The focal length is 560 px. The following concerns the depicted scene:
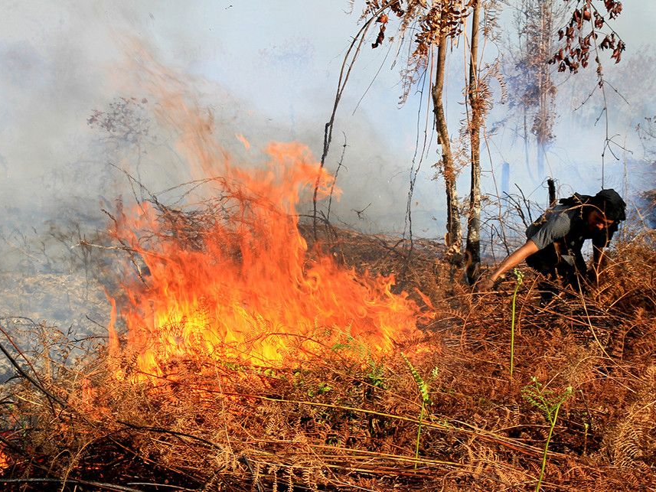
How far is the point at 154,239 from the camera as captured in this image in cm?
648

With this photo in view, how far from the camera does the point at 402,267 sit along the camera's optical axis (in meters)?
6.99

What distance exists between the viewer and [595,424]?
2.96 metres

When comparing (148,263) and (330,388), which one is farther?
(148,263)

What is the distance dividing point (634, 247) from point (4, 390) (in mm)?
4944

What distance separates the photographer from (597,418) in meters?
3.02

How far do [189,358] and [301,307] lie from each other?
4.11 feet

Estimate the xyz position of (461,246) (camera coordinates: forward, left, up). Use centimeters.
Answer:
(597, -142, -1)

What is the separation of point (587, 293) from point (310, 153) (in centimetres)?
286

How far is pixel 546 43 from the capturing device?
1568 cm

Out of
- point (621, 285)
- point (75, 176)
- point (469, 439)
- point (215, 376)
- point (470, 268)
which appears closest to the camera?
point (469, 439)

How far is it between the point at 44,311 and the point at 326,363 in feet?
17.2

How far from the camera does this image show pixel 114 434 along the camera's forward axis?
2.73m

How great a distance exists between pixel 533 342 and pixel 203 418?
2337mm

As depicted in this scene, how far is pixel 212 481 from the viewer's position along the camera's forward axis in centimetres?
241

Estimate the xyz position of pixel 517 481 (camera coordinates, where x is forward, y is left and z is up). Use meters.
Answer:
(2.39, -0.80, -1.00)

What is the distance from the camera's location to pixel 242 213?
5.58 metres

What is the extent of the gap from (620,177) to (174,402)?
1106 centimetres

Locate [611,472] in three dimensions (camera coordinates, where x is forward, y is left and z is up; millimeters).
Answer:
(2552, -1276, -1022)

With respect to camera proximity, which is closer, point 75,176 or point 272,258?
point 272,258

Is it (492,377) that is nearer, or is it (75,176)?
(492,377)

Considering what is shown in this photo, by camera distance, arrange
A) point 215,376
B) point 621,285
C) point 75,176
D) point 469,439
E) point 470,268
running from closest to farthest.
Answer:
point 469,439 < point 215,376 < point 621,285 < point 470,268 < point 75,176

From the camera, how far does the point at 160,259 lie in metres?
4.49
